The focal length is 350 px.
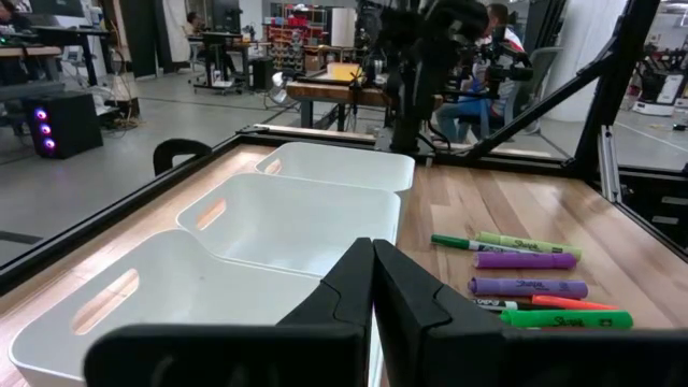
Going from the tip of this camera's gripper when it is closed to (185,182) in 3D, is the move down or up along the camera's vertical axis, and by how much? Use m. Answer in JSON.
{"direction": "up", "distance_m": 0.042}

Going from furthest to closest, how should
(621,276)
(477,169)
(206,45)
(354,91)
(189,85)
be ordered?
(189,85)
(206,45)
(354,91)
(477,169)
(621,276)

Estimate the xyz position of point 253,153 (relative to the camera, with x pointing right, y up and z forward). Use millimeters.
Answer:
(-193, 89, 724)

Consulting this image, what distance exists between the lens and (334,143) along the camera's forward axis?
0.80 m

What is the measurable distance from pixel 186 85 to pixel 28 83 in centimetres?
244.1

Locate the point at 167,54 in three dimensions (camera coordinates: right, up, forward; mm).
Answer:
(-2182, 1730, 4211)

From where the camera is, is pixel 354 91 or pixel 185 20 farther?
pixel 185 20

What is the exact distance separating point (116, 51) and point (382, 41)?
4123 mm

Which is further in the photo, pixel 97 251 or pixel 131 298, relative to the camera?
pixel 97 251

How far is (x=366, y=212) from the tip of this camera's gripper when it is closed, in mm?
287

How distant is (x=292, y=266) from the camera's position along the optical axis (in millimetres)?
381

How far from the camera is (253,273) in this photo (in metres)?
0.29

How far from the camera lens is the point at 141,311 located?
268 mm

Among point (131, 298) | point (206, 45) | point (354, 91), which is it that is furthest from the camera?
point (206, 45)

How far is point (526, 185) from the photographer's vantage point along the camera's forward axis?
652mm

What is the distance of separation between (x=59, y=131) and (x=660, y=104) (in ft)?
19.86

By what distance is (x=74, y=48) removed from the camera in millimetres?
3275

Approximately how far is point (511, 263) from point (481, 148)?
0.38 metres

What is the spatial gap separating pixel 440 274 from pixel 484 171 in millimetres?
394

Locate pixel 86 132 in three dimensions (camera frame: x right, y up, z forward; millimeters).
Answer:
(-2213, 541, 2937)

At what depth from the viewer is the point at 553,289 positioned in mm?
352

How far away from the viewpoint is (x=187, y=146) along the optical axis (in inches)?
24.64

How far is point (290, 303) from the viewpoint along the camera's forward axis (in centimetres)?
28.9

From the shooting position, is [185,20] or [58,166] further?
[185,20]

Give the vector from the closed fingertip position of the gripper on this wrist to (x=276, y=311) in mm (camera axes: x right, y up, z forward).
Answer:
(-69, -78, 185)

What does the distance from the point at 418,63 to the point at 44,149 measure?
3420 millimetres

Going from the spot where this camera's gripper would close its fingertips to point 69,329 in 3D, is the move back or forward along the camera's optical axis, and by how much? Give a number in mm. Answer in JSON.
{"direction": "forward", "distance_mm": 98}
